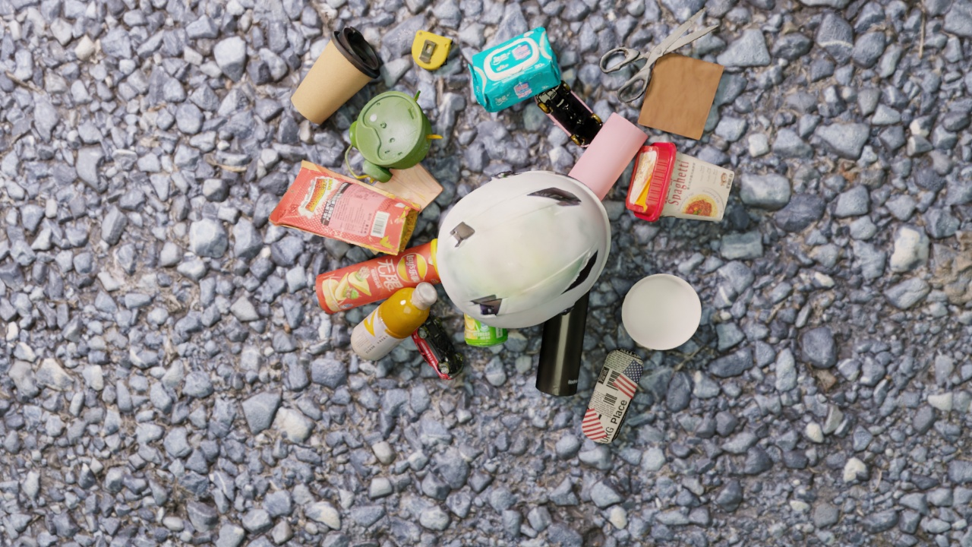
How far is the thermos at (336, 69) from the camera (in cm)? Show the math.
Opposite edges: (294, 106), (369, 44)
True size across the line of sight ≈ 15.1 cm
Size in pixels = √((369 − 294)² + (106 − 44)²) = 97 px
Focal length ≈ 700 px
Depth = focal length × true size / size in pixels = 700 × 15.1 / 97 = 109.0 cm
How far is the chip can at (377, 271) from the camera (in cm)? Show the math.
Opposite edges: (317, 298), (436, 261)
True size across the line of sight ≈ 20.0 cm
Size in pixels = √((436 − 317)² + (298 − 261)²) = 125 px
Depth = focal length × true size / size in pixels = 700 × 20.0 / 125 = 112.0 cm
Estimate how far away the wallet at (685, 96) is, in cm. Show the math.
Opposite edges: (691, 57), (669, 133)
True size across the line of sight ≈ 11.9 cm
Size in pixels = √((691 − 669)² + (133 − 57)²) = 79 px
Depth = focal length × true size / size in pixels = 700 × 11.9 / 79 = 105.4 cm
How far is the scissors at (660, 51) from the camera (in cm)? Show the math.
Opposite edges: (602, 72), (705, 9)
True size across the line of sight ≈ 18.0 cm
Size in pixels = √((705 − 602)² + (72 − 9)²) = 121 px
Depth = focal length × true size / size in pixels = 700 × 18.0 / 121 = 104.1 cm
